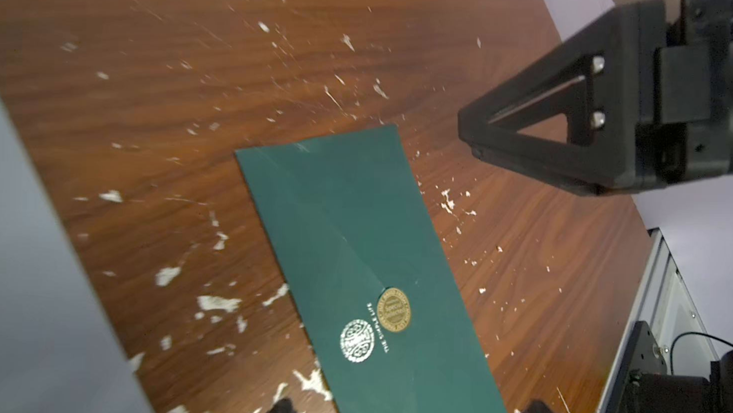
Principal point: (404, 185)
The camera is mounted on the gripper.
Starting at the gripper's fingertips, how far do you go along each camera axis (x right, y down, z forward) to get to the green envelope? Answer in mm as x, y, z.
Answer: (-37, -50, 104)
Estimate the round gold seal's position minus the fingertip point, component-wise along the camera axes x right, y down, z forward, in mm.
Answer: (-8, 5, 110)
